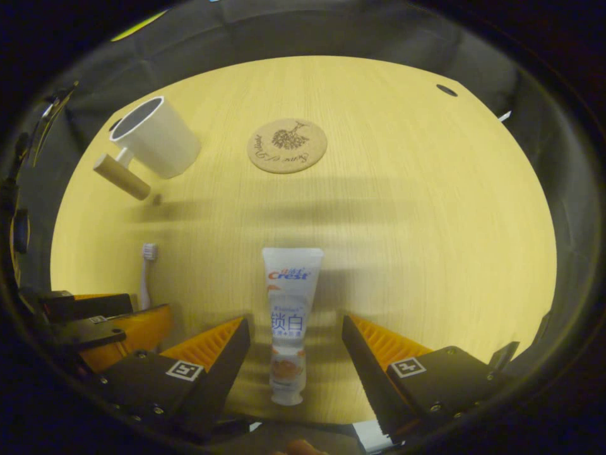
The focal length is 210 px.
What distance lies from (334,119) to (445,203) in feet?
0.54

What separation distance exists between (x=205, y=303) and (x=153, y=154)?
0.17 meters

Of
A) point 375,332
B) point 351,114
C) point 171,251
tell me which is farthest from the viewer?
point 351,114

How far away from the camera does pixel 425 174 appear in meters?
0.18

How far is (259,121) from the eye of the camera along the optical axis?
21.4 centimetres

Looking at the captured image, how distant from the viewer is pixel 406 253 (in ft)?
0.52

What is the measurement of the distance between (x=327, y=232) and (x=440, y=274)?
0.12 metres

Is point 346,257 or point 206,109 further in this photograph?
point 206,109

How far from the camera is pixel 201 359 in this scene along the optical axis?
2.93 inches

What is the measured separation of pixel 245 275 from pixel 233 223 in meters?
0.05

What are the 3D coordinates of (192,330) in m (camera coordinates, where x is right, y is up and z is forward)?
(-0.101, -0.107, 0.144)

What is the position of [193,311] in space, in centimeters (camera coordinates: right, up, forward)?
(-9.9, -8.5, 15.0)

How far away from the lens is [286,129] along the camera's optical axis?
0.662ft

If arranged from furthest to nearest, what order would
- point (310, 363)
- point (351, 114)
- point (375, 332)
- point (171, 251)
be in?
point (351, 114) > point (171, 251) > point (310, 363) > point (375, 332)

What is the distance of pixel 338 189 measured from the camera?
179 mm

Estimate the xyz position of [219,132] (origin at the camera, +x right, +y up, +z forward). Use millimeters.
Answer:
(-102, 136, 213)

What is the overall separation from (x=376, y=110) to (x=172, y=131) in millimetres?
242

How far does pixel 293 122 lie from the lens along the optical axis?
0.21 metres

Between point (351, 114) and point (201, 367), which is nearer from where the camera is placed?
point (201, 367)

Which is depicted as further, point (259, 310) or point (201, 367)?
point (259, 310)

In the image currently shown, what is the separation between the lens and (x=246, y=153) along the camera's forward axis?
0.649ft

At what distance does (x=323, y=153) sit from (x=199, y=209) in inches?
5.43

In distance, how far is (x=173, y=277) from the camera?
0.16 meters
